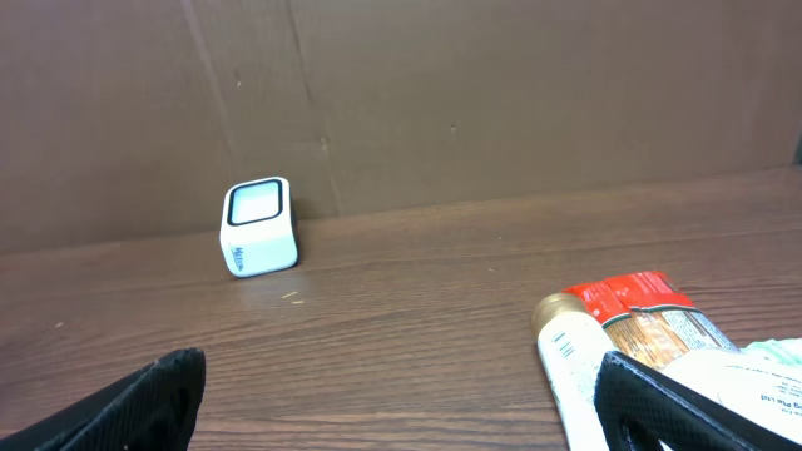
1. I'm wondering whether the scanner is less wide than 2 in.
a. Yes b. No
b.
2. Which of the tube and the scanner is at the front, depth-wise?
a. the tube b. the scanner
a.
